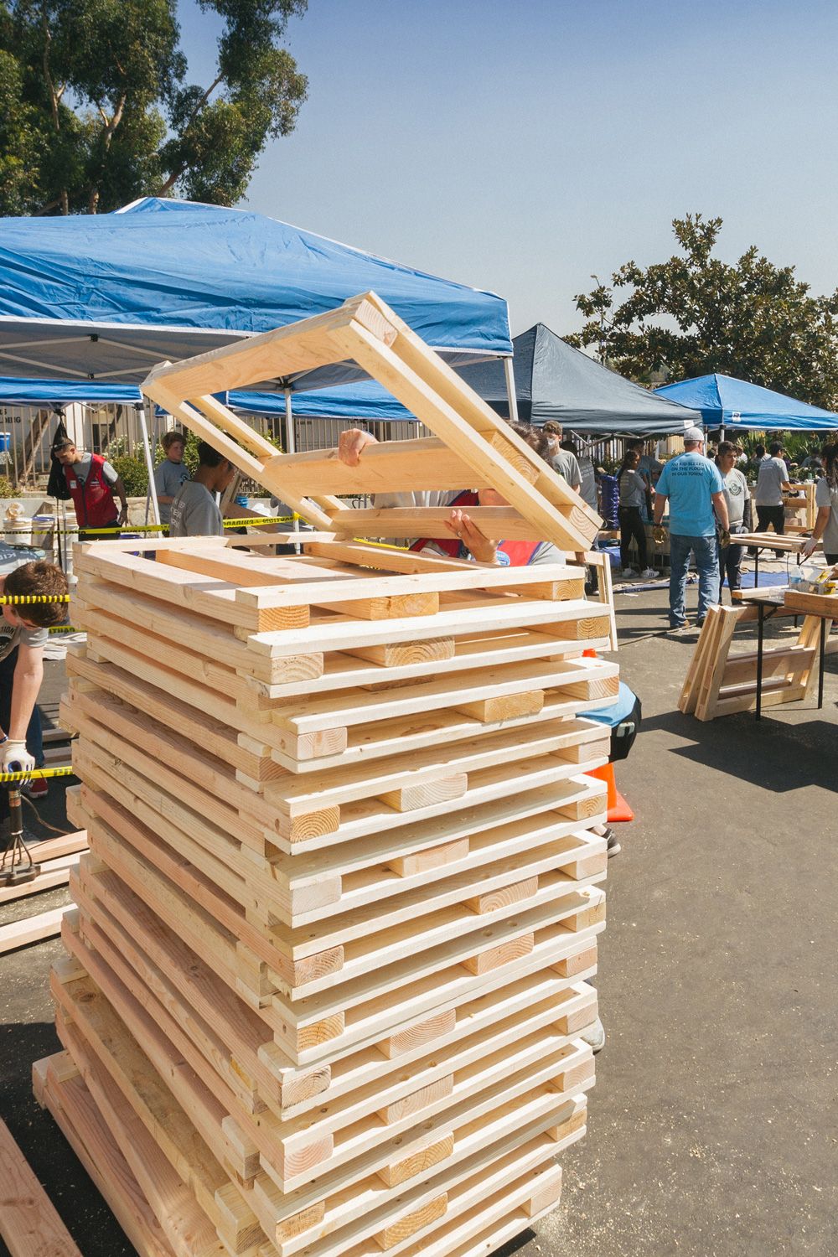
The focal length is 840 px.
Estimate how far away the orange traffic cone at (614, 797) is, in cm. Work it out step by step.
Opposite edges: (599, 767), (622, 822)
Real size ~ 36.7 cm
Apparent size = sqrt((622 - 599)**2 + (822 - 767)**2) = 60 px
Distance = focal length * real size / apparent size = 840 * 36.7 / 60 = 513.8 cm
